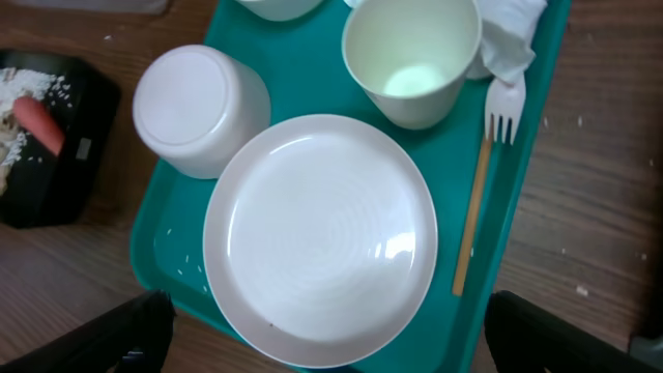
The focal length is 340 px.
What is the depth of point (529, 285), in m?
0.221
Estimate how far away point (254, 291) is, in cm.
27.6
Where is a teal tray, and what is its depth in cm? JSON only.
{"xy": [291, 50], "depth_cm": 31.3}
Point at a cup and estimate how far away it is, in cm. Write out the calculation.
Position in the image: (201, 98)
Edge pixels: (155, 151), (241, 63)
Apparent size = sqrt((241 - 155)^2 + (151 - 63)^2) = 123 px
Physical size: about 10.0 cm
Depth = focal length * physical size / apparent size = 340 * 10.0 / 123 = 27.6 cm
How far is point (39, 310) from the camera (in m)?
0.357
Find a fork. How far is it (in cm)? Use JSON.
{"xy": [505, 97], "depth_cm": 23.1}
